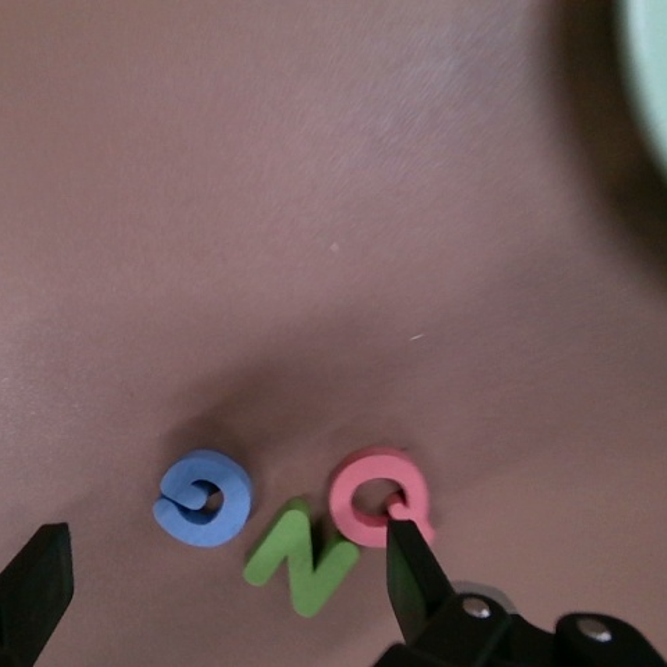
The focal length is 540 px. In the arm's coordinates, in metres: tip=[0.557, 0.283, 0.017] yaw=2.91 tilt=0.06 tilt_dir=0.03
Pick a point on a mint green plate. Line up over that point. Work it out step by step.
Mint green plate: pixel (660, 31)
Spot straight below the gripper: (233, 509)
Gap right in the picture ≈ 0.119 m
Gap up in the picture ≈ 0.141 m
Picture right, in the arm's axes = (cos(yaw), sin(yaw)) = (cos(2.91), sin(2.91)) = (-0.973, 0.230)
Picture up, in the arm's axes = (-sin(yaw), cos(yaw)) = (-0.230, -0.973)
Move = gap right × picture right + gap up × picture up = 0.119 × (-0.973, 0.230) + 0.141 × (-0.230, -0.973) = (-0.148, -0.110) m
Target = tip + move = (0.557, 0.283) + (-0.148, -0.110) = (0.409, 0.173) m
Length of the move = √((-0.148)² + (-0.110)²) = 0.184 m
Lined up before moving (within 0.02 m)? 0.184 ≥ 0.02, so no
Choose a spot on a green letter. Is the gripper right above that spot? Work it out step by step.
Green letter: pixel (286, 538)
Spot straight below the gripper: (233, 509)
Gap right in the picture ≈ 0.017 m
Gap up in the picture ≈ -0.011 m
Picture right, in the arm's axes = (cos(yaw), sin(yaw)) = (cos(2.91), sin(2.91)) = (-0.973, 0.230)
Picture up, in the arm's axes = (-sin(yaw), cos(yaw)) = (-0.230, -0.973)
Move = gap right × picture right + gap up × picture up = 0.017 × (-0.973, 0.230) + (-0.011) × (-0.230, -0.973) = (-0.014, 0.015) m
Target = tip + move = (0.557, 0.283) + (-0.014, 0.015) = (0.543, 0.298) m
Length of the move = √((-0.014)² + 0.015²) = 0.021 m
Lined up (within 0.02 m)? 0.021 ≥ 0.02, so no
